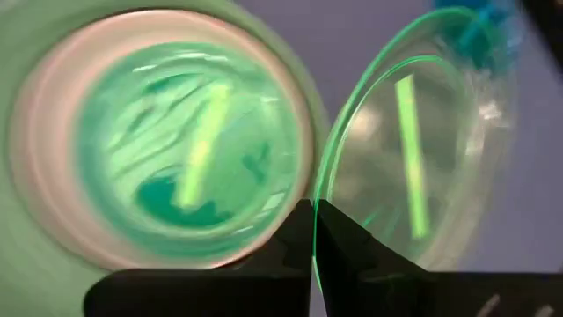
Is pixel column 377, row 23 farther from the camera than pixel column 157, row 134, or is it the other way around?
pixel column 377, row 23
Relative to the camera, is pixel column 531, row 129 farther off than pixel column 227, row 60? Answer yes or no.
yes
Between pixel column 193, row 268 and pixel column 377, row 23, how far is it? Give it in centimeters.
~32 cm
